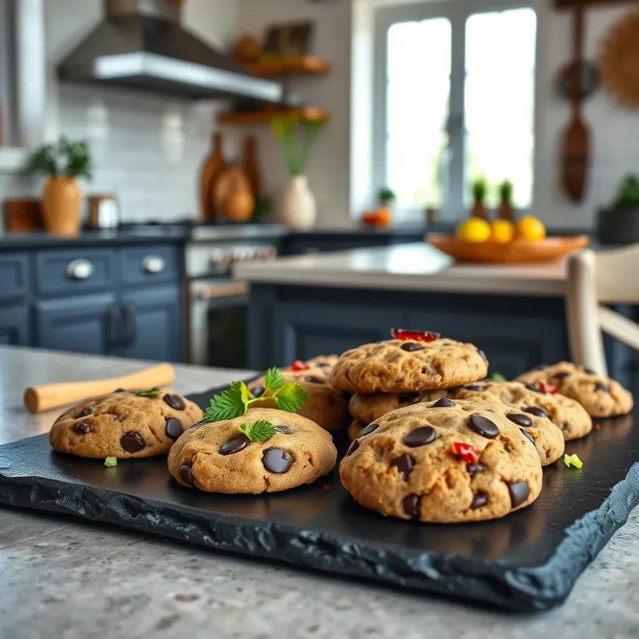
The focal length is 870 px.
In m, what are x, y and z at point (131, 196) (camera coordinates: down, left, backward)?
(-0.73, 1.11, -5.16)

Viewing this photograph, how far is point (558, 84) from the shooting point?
196 inches

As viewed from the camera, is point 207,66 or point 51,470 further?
point 207,66

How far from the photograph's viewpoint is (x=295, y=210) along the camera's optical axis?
5.68 m

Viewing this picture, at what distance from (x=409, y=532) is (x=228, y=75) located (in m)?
4.60

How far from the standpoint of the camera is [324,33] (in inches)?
225

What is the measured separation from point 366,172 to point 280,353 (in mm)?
3522

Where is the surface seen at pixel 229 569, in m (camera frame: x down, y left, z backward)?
(0.17, 0.06, -0.58)

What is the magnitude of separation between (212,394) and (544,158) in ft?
14.5

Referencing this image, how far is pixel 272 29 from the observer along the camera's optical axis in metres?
5.83

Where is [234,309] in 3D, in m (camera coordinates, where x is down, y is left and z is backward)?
(-0.06, 0.47, -4.84)

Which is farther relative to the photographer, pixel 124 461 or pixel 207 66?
pixel 207 66

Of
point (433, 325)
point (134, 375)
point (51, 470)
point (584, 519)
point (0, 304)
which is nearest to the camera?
point (584, 519)

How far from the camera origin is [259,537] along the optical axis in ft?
1.92

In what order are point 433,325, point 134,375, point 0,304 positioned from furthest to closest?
1. point 0,304
2. point 433,325
3. point 134,375

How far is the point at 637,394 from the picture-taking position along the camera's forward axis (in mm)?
2214

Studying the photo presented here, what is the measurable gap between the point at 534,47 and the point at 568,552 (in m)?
5.05

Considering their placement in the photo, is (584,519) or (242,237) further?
(242,237)

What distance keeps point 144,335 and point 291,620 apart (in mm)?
3824

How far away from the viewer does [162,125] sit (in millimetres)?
5357

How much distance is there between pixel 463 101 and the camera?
216 inches

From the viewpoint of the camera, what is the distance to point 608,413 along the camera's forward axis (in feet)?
2.96

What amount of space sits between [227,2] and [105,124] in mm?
1526
